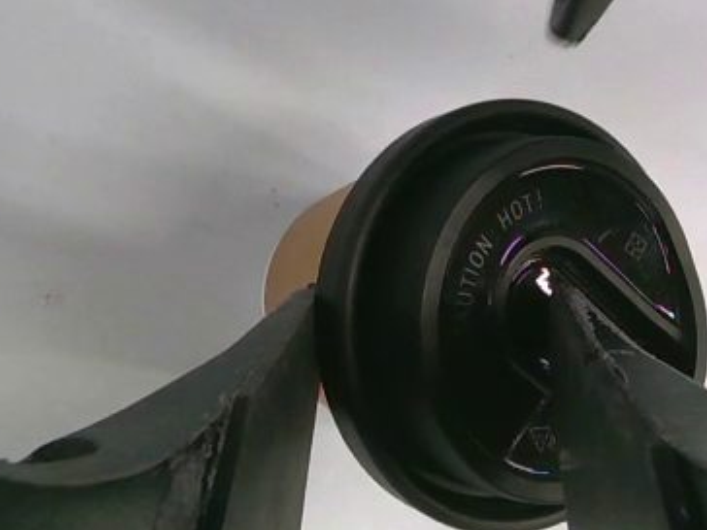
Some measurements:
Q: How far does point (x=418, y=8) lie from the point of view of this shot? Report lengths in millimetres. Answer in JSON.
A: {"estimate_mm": 249}
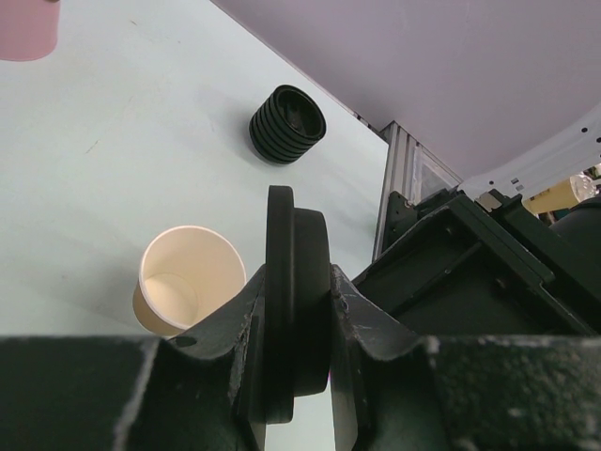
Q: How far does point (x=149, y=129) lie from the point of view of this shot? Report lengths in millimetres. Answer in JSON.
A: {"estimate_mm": 438}
